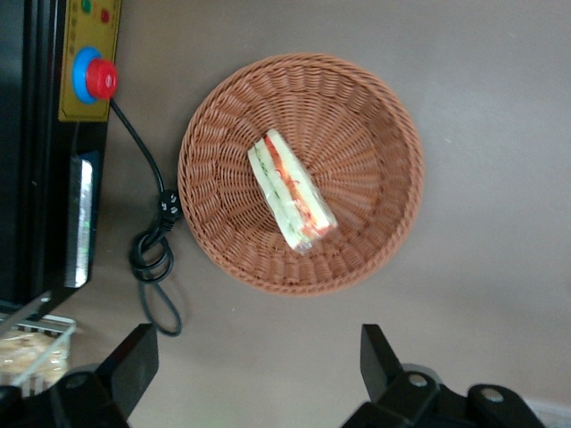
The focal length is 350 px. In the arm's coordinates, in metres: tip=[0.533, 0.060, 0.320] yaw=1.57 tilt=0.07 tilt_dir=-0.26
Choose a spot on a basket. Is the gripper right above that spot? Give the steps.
Basket: at (345, 125)
Going straight down, the gripper lands at: (278, 221)
Gap right in the picture ≈ 0.082 m
Gap up in the picture ≈ 0.102 m
Picture right, in the arm's axes = (cos(yaw), sin(yaw)) = (cos(1.57), sin(1.57)) = (0.001, 1.000)
Picture up, in the arm's axes = (-sin(yaw), cos(yaw)) = (-1.000, 0.001)
Move = gap right × picture right + gap up × picture up = 0.082 × (0.001, 1.000) + 0.102 × (-1.000, 0.001) = (-0.102, 0.082) m
New position = tip + move = (0.533, 0.060) + (-0.102, 0.082) = (0.431, 0.142) m
Distance to move = √((-0.102)² + 0.082²) = 0.131 m
Lined up (within 0.02 m)? 0.131 ≥ 0.02, so no
